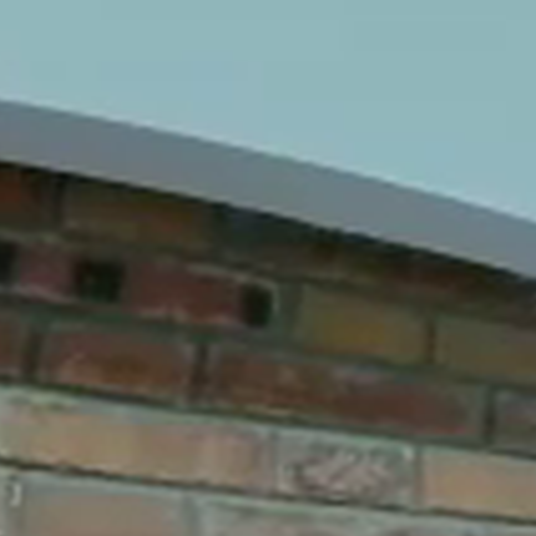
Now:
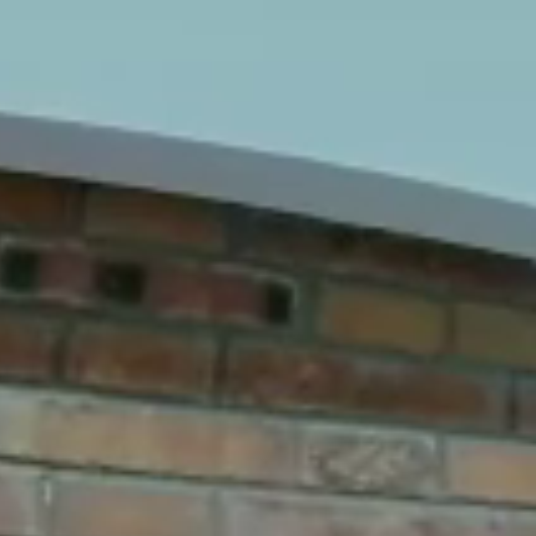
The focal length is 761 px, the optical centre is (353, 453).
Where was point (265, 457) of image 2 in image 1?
[240, 463]
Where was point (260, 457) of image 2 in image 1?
[235, 463]
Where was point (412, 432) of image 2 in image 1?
[389, 442]
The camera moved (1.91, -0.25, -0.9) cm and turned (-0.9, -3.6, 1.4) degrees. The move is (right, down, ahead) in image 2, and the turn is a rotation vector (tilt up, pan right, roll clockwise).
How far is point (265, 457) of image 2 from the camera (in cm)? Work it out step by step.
Same point in image 1: (240, 463)
Lens distortion: small
Without the rotation = (240, 463) rotated by (0.9, 3.6, -1.4) degrees = (289, 453)
Shift in x = 289 - 265 = 24 px
Pixels from centre = 289 - 353 = -64 px
Depth = (focal length * move right - pixels from centre * move ahead) / shift = (761 * 1.91 - (-64) * (-0.9)) / 24 = (1453.51 - 57.6) / 24 = 1395.91 / 24 = 58.2 cm
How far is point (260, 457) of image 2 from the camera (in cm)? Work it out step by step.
Same point in image 1: (235, 463)
Lens distortion: small
Without the rotation = (235, 463) rotated by (0.9, 3.6, -1.4) degrees = (284, 453)
Shift in x = 284 - 260 = 24 px
Pixels from centre = 284 - 353 = -69 px
Depth = (focal length * move right - pixels from centre * move ahead) / shift = (761 * 1.91 - (-69) * (-0.9)) / 24 = (1453.51 - 62.1) / 24 = 1391.41 / 24 = 58.0 cm
